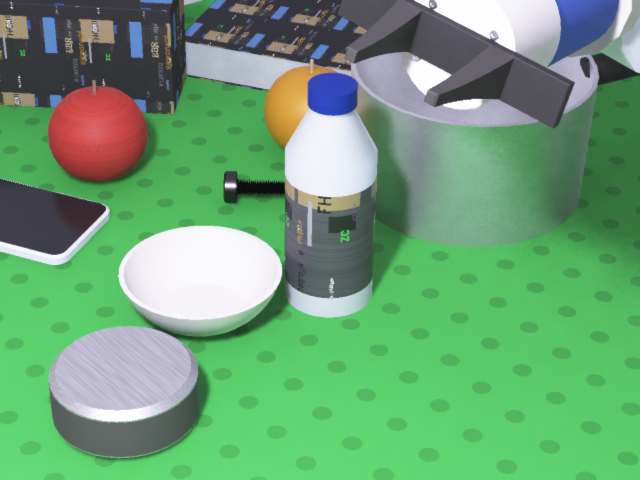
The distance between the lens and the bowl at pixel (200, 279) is 99.5 centimeters.
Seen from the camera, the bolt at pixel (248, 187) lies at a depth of 107.6 centimeters.
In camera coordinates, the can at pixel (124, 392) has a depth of 85.3 centimeters.
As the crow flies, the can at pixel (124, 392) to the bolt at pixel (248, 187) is 26.0 centimeters.
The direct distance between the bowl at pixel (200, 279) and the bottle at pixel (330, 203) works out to 12.0 centimeters.
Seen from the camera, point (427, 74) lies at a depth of 73.3 centimeters.
